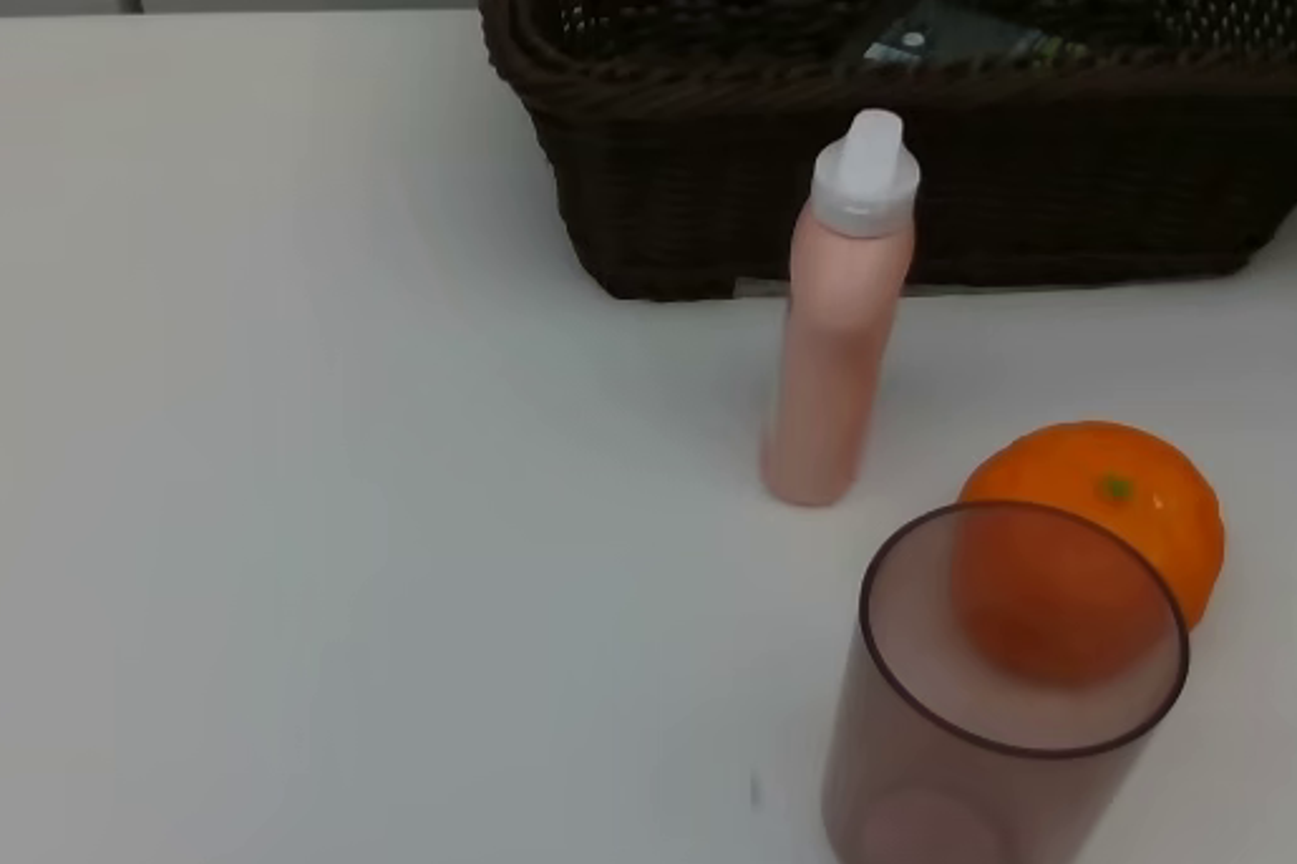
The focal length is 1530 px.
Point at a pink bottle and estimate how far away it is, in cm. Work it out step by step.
Pixel: (855, 230)
Opposite edges: (793, 300), (892, 316)
Span in pixels = √((892 − 793)² + (316 − 300)²) = 100 px
Physical span ≈ 2.8 cm
Depth = focal length × physical span ÷ span in pixels = 1530 × 2.8 ÷ 100 = 42.8 cm
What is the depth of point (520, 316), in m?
0.536
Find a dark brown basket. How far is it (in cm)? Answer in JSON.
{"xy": [1157, 154], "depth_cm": 48.4}
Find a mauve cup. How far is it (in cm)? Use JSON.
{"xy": [1016, 666], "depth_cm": 37.9}
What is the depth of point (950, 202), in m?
0.500
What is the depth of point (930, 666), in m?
0.379
